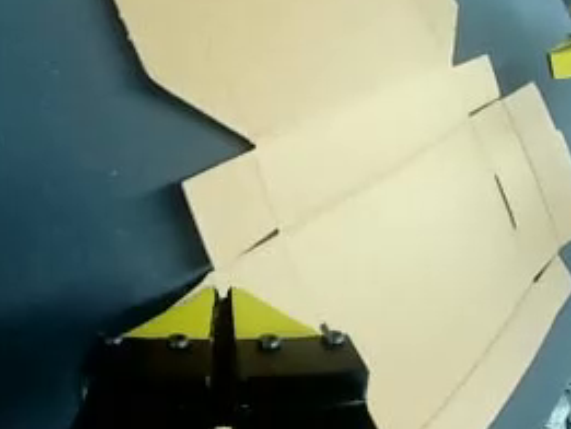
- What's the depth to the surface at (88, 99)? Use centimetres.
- The depth is 16.6 centimetres.
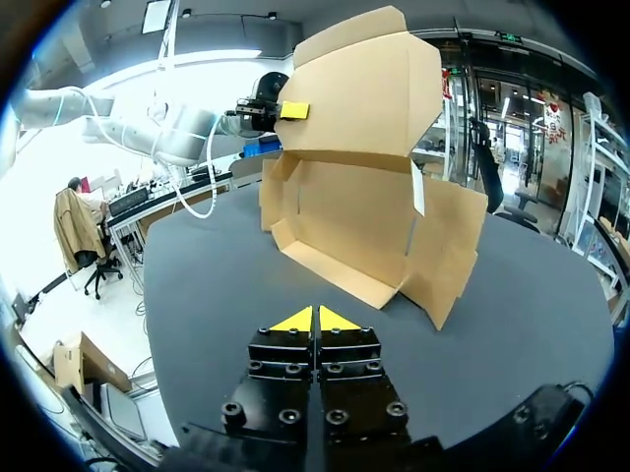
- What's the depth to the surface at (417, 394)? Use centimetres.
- The depth is 11.9 centimetres.
